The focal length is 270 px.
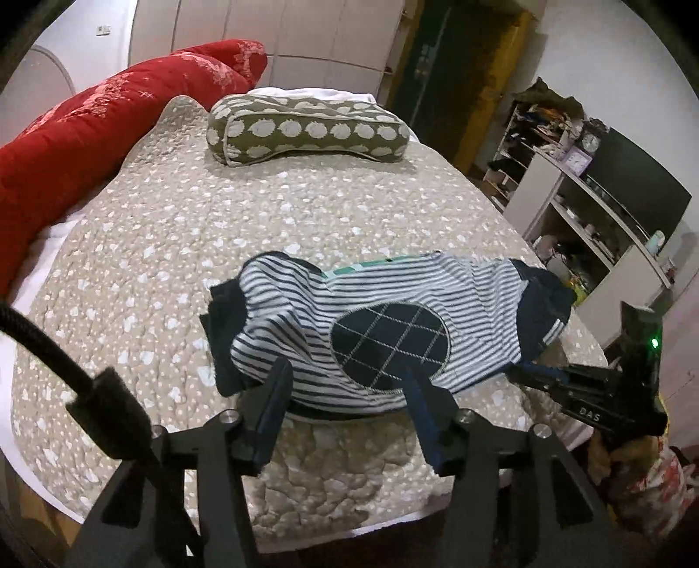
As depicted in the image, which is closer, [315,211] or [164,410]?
[164,410]

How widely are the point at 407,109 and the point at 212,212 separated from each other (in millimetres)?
3077

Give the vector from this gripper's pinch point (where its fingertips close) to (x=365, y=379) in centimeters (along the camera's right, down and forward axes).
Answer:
(1.3, 2.9, 6.4)

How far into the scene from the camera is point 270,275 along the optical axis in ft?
0.616

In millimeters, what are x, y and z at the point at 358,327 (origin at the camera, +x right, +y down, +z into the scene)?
(9, 27, 225)

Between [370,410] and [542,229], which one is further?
[542,229]

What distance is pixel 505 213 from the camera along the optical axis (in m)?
1.598

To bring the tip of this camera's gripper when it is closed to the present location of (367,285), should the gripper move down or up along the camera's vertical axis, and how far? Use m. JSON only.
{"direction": "up", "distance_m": 0.043}

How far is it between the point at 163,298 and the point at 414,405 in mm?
235

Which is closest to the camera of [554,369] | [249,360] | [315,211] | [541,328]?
[249,360]

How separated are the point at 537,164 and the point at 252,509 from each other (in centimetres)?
194.7

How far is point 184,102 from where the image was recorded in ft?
1.376

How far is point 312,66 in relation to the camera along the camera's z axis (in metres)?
1.457

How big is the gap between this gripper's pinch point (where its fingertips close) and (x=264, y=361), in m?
0.054

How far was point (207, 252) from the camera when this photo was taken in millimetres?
258

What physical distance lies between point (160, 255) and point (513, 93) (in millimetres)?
2609

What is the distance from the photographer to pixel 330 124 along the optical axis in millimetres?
425

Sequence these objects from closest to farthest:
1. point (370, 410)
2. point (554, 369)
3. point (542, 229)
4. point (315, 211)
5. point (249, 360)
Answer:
point (249, 360)
point (370, 410)
point (554, 369)
point (315, 211)
point (542, 229)

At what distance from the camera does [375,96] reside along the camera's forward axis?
173.2 centimetres

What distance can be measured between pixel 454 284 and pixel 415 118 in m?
3.134

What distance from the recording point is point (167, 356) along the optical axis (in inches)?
6.97

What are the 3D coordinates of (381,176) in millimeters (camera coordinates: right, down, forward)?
(63, -222, 470)

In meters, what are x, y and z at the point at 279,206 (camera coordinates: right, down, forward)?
(-0.091, -0.118, 0.340)

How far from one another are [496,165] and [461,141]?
0.590 meters

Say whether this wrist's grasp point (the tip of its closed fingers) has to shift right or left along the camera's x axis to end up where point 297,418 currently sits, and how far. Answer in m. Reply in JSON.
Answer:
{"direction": "left", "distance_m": 0.035}

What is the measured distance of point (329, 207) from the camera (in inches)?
14.24

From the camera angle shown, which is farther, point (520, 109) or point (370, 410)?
point (520, 109)
